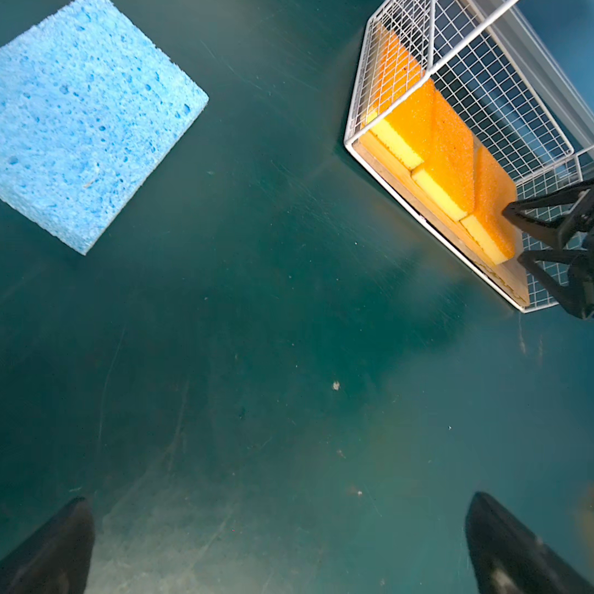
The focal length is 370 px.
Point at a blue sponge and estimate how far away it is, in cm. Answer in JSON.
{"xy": [58, 120], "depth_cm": 16.5}
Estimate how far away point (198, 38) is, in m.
0.244
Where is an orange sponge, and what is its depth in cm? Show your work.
Pixel: (487, 226)
Edge pixels: (483, 146), (494, 263)
Span in pixels = √((494 - 483)² + (263 - 146)²) = 118 px
Actual span ≈ 12.0 cm
Distance from the camera = focal length · actual span / span in pixels = 370 · 12.0 / 118 = 37.6 cm
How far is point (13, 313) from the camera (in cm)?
14.7
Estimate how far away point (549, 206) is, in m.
0.335
